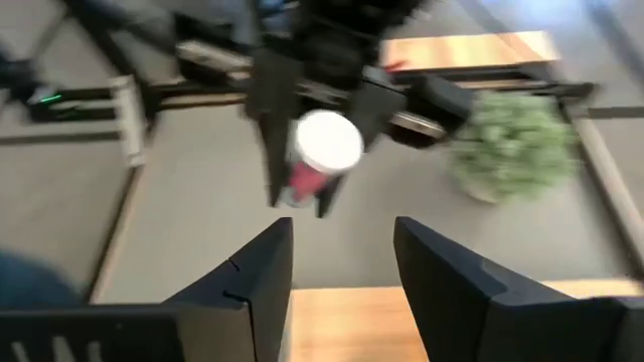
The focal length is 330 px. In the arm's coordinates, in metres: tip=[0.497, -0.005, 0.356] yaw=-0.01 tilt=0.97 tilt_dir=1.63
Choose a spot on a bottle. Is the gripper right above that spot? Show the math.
Bottle: pixel (327, 145)
Where the gripper would land: (359, 359)
Error right in the picture ≈ -0.008 m
Error up in the picture ≈ 0.048 m
Picture right, in the arm's axes = (cos(yaw), sin(yaw)) = (cos(-0.01), sin(-0.01)) = (1.000, -0.010)
Picture up, in the arm's axes = (-sin(yaw), cos(yaw)) = (0.010, 1.000)
Move = error right * picture right + error up * picture up = -0.008 * (1.000, -0.010) + 0.048 * (0.010, 1.000) = (-0.008, 0.048) m
Target = tip + move = (0.497, -0.005) + (-0.008, 0.048) = (0.489, 0.043) m
Distance to move = sqrt((-0.008)^2 + 0.048^2) = 0.049 m
Lined up (within 0.02 m)? 0.049 >= 0.02, so no
